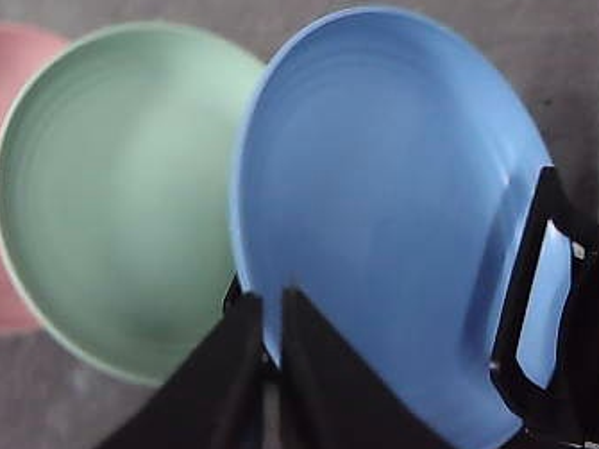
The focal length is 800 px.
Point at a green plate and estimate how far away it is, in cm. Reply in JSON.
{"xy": [117, 140], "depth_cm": 45.1}
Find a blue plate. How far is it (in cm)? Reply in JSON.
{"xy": [390, 158], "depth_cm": 34.2}
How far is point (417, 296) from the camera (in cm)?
34.0
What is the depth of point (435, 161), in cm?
36.3
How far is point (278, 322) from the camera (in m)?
0.27
